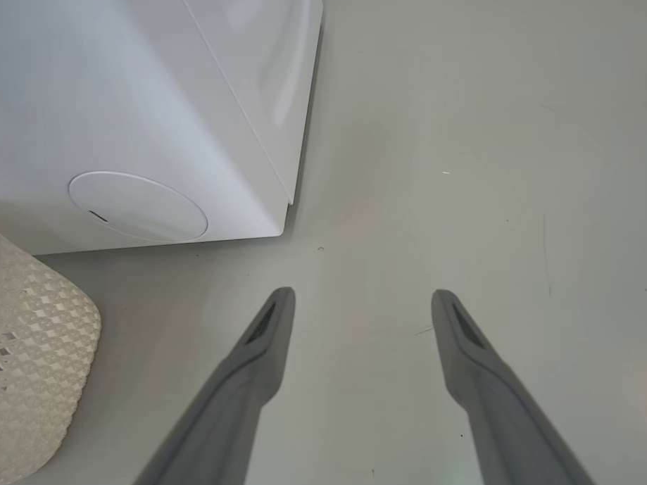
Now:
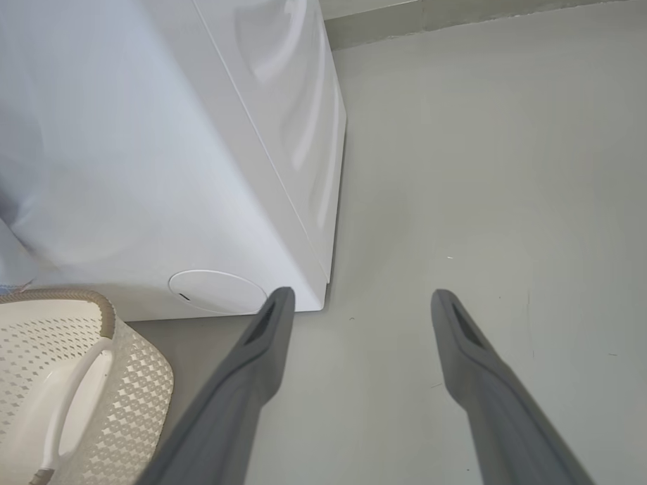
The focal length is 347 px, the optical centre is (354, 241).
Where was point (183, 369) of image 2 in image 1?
[112, 311]
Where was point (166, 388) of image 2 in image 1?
[87, 333]
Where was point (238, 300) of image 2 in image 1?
[171, 221]
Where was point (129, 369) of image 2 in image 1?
[23, 306]
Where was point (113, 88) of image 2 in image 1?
out of view
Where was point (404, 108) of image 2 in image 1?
[386, 14]
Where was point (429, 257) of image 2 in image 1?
[412, 174]
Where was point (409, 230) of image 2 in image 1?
[389, 144]
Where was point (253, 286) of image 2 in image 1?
[183, 199]
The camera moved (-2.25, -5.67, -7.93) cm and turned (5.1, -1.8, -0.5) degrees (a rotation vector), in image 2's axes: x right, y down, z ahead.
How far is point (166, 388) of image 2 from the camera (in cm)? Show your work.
Same point in image 1: (87, 333)
Lens distortion: too large to triangulate
Estimated depth ~ 38.4 cm
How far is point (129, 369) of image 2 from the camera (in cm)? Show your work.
Same point in image 1: (23, 306)
Lens distortion: too large to triangulate
Estimated depth ~ 33.3 cm
